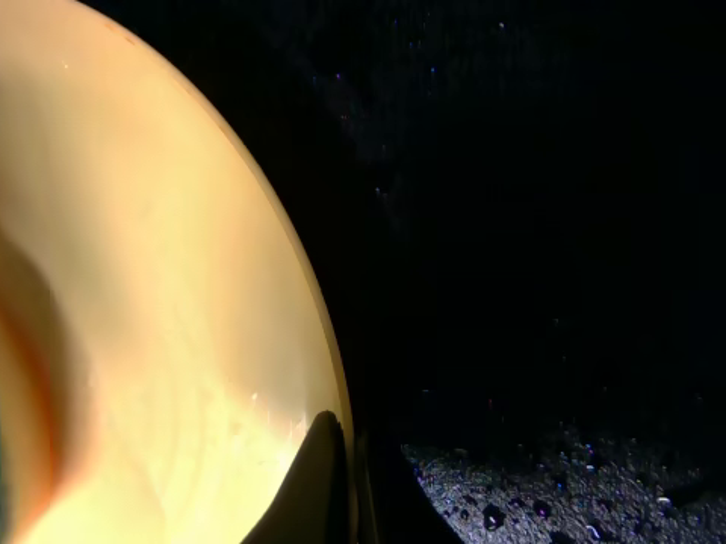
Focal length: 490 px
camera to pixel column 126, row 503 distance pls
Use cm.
About 11.8 cm.

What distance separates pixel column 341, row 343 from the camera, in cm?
About 10.2 cm.

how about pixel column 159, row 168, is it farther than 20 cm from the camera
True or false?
False.

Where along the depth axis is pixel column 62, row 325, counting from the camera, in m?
About 0.118 m.

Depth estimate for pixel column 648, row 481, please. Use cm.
About 9.2 cm.

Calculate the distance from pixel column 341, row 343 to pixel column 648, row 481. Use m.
About 0.062 m.

